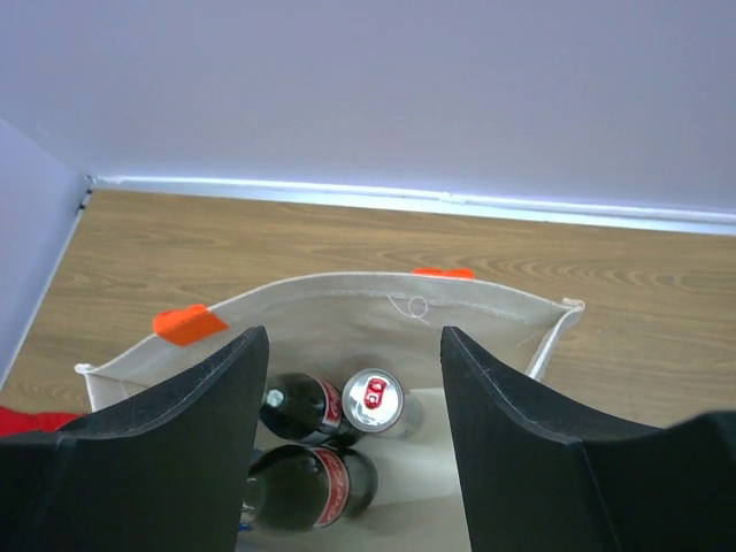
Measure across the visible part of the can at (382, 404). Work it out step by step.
Actual size ≈ 4.8 cm
Opposite edges: (359, 428), (400, 387)
Apparent size = √((400 - 359)² + (428 - 387)²) = 58 px
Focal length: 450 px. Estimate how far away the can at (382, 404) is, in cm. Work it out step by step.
Depth = focal length · actual size / apparent size = 450 · 4.8 / 58 = 37.2 cm
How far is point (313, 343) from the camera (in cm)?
38.9
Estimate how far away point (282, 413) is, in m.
0.326
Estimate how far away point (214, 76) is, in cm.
48.1
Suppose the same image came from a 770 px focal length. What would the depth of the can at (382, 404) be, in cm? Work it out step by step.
Depth = focal length · actual size / apparent size = 770 · 4.8 / 58 = 63.7 cm
